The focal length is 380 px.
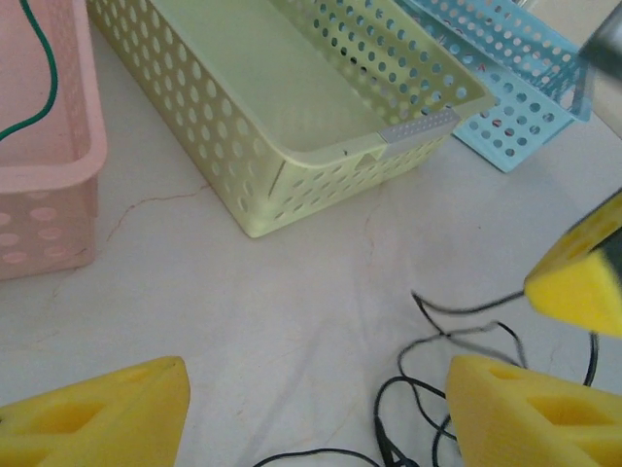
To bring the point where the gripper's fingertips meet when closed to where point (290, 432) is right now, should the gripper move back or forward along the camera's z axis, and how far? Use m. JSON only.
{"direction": "forward", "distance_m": 0.090}

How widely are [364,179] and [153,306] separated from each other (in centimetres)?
15.8

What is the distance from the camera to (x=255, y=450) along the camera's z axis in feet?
0.570

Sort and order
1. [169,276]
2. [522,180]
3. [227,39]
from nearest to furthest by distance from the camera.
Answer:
[169,276] → [227,39] → [522,180]

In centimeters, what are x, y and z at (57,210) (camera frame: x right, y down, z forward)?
(-9.5, -0.8, 14.2)

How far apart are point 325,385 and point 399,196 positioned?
0.553 ft

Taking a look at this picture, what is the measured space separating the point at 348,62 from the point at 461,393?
1.128 feet

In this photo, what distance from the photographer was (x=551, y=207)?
390 mm

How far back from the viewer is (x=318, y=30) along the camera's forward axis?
0.378 metres

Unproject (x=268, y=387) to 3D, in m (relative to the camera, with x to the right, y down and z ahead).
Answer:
(-0.021, 0.078, 0.191)

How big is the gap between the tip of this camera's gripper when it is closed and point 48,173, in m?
0.106

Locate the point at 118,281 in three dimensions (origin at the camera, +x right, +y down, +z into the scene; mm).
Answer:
(-98, 25, 193)

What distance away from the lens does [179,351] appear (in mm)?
185

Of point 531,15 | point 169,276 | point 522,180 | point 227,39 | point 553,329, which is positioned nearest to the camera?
point 169,276

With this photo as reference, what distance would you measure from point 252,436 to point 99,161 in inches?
5.32

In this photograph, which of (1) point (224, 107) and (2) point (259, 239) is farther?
(2) point (259, 239)

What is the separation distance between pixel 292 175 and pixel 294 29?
277 millimetres

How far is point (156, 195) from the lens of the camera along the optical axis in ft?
0.751

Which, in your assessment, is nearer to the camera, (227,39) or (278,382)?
(278,382)

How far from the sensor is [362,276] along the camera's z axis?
25.2 cm

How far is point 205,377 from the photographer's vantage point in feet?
0.602

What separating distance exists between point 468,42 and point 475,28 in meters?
0.204

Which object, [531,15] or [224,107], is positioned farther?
[531,15]

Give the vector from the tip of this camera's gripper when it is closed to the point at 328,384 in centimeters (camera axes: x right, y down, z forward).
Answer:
(0.7, 4.6, 11.0)

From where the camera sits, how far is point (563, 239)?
6.78 inches

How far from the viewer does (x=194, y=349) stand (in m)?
0.188

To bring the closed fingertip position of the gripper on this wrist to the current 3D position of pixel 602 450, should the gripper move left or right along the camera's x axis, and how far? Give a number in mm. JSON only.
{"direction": "right", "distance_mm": 44}
